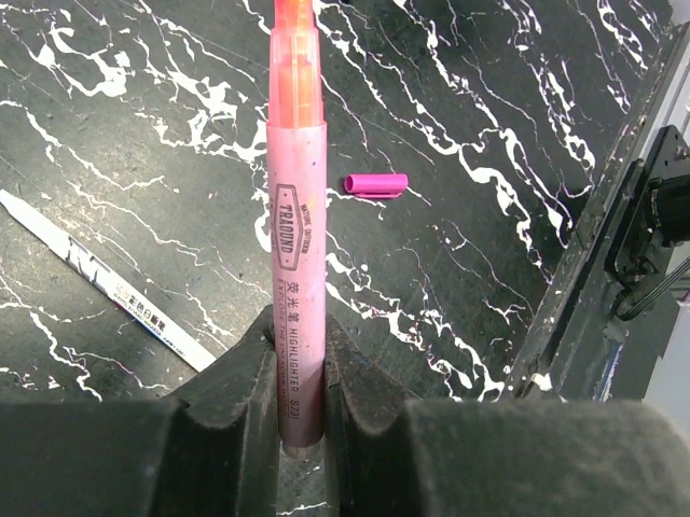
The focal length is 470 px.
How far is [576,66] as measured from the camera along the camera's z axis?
0.44m

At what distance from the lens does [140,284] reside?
218 millimetres

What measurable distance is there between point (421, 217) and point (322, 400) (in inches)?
8.91

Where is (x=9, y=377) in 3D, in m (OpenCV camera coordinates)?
(-0.143, 0.051, 0.185)

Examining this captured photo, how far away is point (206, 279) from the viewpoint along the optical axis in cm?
23.5

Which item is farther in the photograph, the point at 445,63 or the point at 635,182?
the point at 635,182

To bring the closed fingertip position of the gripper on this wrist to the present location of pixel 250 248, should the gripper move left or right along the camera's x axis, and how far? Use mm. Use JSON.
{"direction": "left", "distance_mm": 37}

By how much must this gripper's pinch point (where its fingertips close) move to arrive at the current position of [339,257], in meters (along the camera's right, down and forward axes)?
(0.010, -0.019, 0.132)

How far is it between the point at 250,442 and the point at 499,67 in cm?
38.8

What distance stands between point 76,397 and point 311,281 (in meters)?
0.17

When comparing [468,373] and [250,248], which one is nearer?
[250,248]

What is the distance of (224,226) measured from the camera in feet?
0.80

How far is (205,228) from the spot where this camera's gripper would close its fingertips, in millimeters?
112

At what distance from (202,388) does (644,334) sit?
1.553 feet

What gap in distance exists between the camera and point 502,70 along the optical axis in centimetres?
38.1

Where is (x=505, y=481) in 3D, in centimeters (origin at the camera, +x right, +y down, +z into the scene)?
(1.0, 1.5, 3.1)

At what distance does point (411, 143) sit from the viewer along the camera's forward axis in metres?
0.32

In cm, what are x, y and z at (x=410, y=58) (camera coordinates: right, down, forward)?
(4.5, -13.9, 32.8)

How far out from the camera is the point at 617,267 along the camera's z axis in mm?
426

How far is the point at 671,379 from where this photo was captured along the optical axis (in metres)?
0.46

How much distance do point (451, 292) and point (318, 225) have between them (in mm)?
251

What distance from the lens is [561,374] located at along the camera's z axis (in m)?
0.38

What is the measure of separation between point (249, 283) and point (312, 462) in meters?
0.11

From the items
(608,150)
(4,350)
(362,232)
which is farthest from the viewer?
(608,150)

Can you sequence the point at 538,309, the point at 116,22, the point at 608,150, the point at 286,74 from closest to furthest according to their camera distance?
the point at 286,74, the point at 116,22, the point at 538,309, the point at 608,150

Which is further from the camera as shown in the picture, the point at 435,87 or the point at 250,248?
the point at 435,87

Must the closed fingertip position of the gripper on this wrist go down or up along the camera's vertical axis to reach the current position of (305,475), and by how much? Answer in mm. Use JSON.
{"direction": "down", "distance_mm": 100}
